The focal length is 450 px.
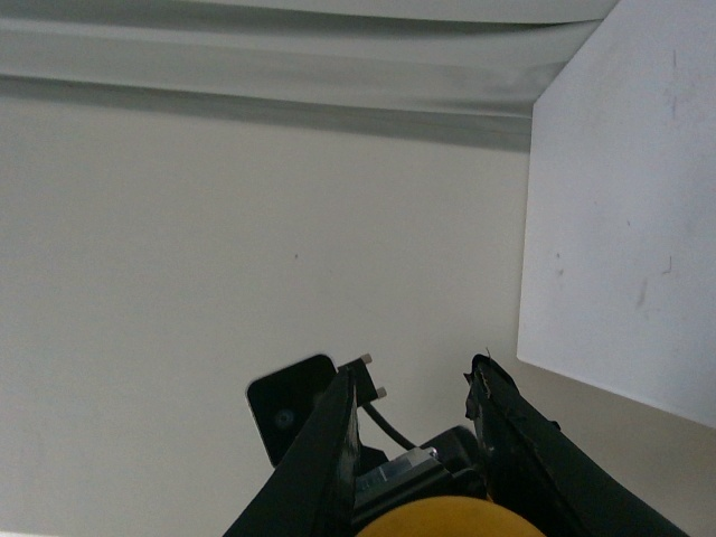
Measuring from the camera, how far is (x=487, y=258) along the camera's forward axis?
2.709 feet

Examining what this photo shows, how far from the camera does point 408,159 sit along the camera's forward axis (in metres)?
0.828

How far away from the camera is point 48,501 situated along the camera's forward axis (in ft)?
2.654

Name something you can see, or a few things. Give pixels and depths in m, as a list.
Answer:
- cap (448, 518): 0.067 m

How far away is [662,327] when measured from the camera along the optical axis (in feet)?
1.406

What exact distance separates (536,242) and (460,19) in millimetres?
377

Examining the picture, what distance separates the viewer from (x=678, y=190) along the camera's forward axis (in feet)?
1.382

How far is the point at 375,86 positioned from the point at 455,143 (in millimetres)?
191

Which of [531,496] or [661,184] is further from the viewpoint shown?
[661,184]

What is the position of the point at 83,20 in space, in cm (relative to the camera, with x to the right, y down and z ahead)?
(-36.5, -33.6, 58.5)

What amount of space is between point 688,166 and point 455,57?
0.365 meters

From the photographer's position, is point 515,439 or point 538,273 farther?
point 538,273

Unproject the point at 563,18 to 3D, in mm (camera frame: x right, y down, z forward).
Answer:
(265, -331, 571)

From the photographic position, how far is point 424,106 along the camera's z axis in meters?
0.811

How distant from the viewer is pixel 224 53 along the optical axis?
0.646m

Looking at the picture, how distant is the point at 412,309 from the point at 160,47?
0.580m

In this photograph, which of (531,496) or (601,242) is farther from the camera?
(601,242)

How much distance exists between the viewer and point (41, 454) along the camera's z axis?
0.811 meters
